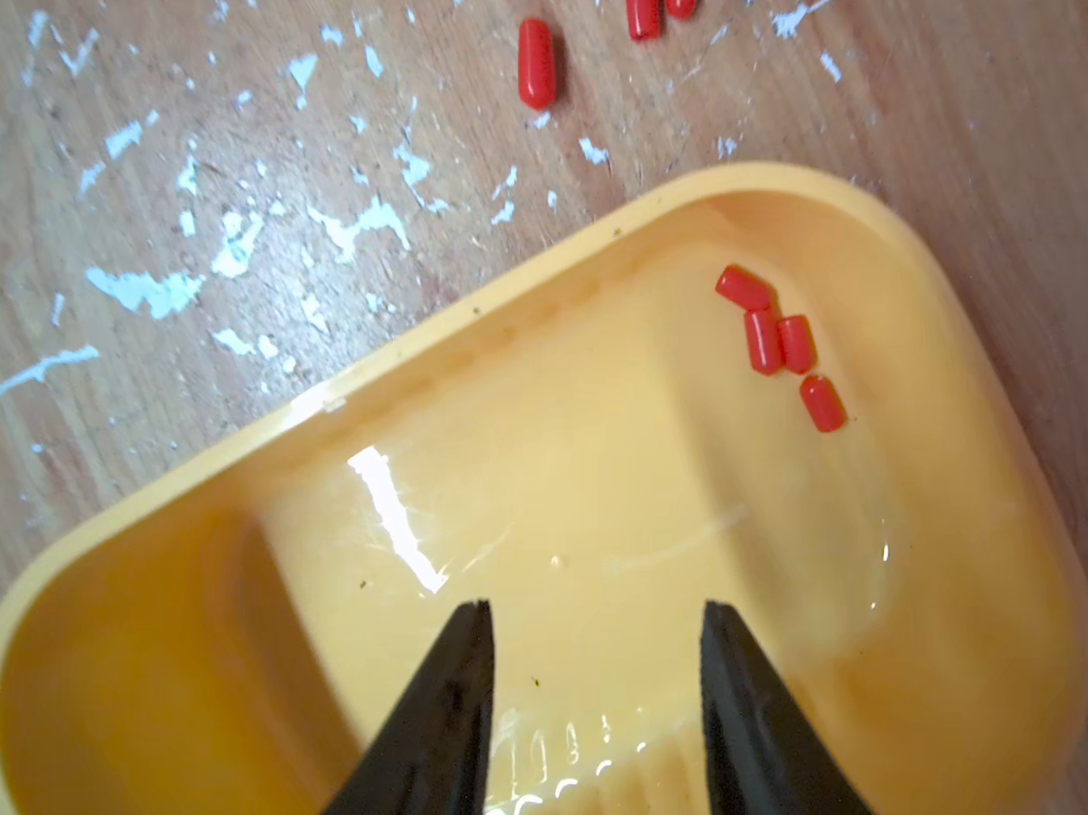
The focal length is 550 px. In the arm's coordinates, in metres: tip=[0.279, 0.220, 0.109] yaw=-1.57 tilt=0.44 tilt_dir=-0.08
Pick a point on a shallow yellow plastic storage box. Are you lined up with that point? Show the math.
Shallow yellow plastic storage box: pixel (558, 457)
Going straight down, the gripper lands at: (606, 481)
Error right in the image ≈ -0.017 m
Error up in the image ≈ 0.008 m
Image right, in the arm's axes = (cos(yaw), sin(yaw)) = (cos(-1.57), sin(-1.57)) = (0.001, -1.000)
Image up, in the arm's axes = (-sin(yaw), cos(yaw)) = (1.000, 0.001)
Move = error right × image right + error up × image up = -0.017 × (0.001, -1.000) + 0.008 × (1.000, 0.001) = (0.008, 0.017) m
New position = tip + move = (0.279, 0.220) + (0.008, 0.017) = (0.287, 0.237) m
Length of the move = √(0.008² + 0.017²) = 0.019 m
Lined up (within 0.02 m)? 0.019 < 0.02, so yes
